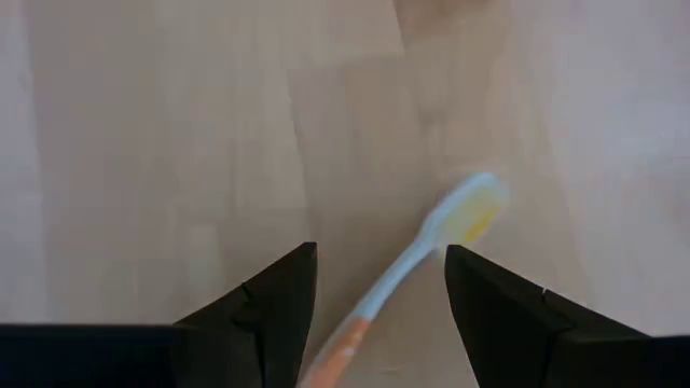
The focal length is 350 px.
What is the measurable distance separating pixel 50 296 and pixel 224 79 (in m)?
0.101

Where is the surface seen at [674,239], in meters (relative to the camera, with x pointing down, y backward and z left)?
(0.017, -0.140, -0.132)

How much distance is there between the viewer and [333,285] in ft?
0.421

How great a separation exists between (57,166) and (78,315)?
5.6cm

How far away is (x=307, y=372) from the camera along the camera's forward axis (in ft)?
0.405

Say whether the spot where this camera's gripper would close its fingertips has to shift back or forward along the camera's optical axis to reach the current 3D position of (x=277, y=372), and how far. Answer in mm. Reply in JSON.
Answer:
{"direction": "back", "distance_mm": 41}

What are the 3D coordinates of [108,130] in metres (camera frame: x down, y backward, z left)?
(-0.026, -0.133, 0.092)

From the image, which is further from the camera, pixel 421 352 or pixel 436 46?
pixel 436 46

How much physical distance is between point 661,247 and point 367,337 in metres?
0.124

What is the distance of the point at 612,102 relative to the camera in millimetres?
148

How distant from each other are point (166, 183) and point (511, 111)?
14.1 centimetres

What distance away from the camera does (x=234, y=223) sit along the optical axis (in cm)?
13.1

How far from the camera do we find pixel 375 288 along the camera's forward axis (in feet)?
0.420

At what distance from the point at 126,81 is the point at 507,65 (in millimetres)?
156

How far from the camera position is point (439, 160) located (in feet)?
0.457

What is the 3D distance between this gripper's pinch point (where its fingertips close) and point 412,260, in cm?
2.4

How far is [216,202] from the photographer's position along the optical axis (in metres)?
0.131

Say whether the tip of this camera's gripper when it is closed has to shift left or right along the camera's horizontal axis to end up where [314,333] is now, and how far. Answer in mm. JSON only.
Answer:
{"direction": "left", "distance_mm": 22}

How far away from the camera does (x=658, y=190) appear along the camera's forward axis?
143mm

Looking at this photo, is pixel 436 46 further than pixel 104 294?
Yes

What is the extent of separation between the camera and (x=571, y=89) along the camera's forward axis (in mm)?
148

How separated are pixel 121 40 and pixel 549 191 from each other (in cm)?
18.3

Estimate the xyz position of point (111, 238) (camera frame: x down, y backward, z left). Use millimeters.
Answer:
(15, -127, 87)

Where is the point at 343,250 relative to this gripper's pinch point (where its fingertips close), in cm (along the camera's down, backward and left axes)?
(0.1, -2.1, 1.2)
